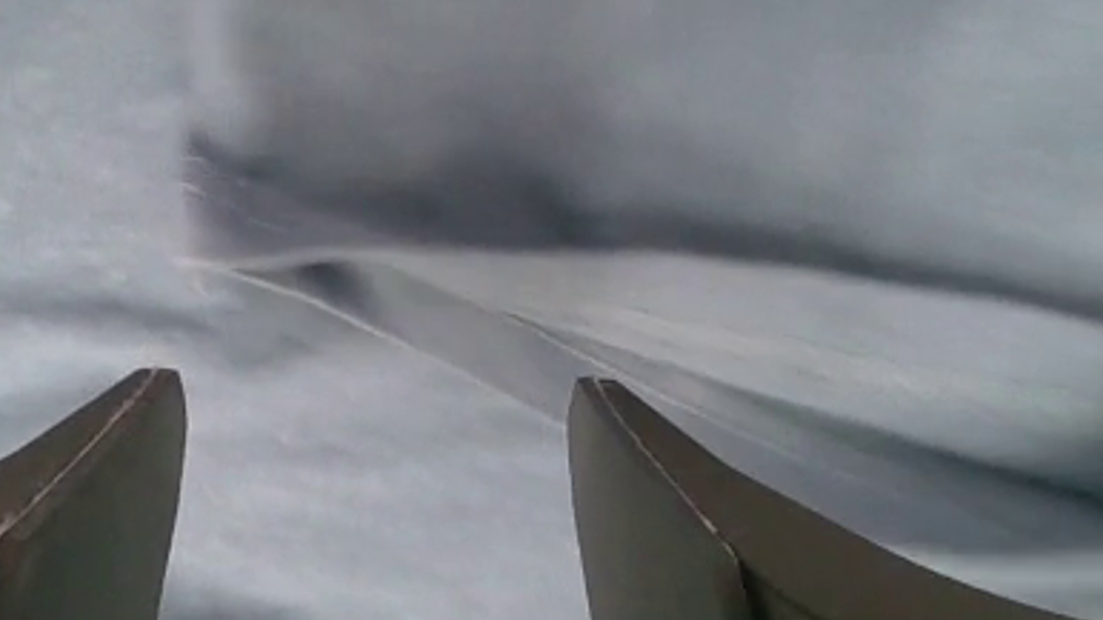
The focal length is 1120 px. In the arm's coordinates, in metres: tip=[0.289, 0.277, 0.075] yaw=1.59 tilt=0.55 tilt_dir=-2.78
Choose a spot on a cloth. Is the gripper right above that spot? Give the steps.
Cloth: at (750, 4)
Where the gripper would land: (440, 256)
Gap right in the picture ≈ 0.049 m
Gap up in the picture ≈ 0.047 m
Picture right, in the arm's axes = (cos(yaw), sin(yaw)) = (cos(1.59), sin(1.59)) = (-0.019, 1.000)
Picture up, in the arm's axes = (-sin(yaw), cos(yaw)) = (-1.000, -0.019)
Move = gap right × picture right + gap up × picture up = 0.049 × (-0.019, 1.000) + 0.047 × (-1.000, -0.019) = (-0.048, 0.048) m
New position = tip + move = (0.289, 0.277) + (-0.048, 0.048) = (0.241, 0.325) m
Distance to move = √((-0.048)² + 0.048²) = 0.068 m
Lined up (within 0.02 m)? 0.068 ≥ 0.02, so no
